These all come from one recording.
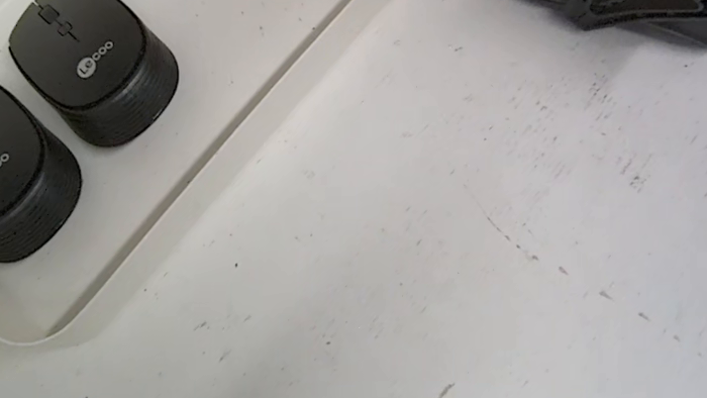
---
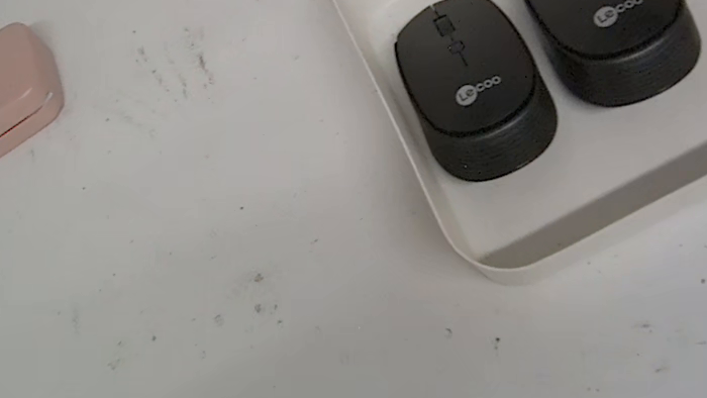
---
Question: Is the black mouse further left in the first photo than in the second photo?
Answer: yes

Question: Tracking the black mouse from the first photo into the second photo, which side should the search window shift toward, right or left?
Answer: right

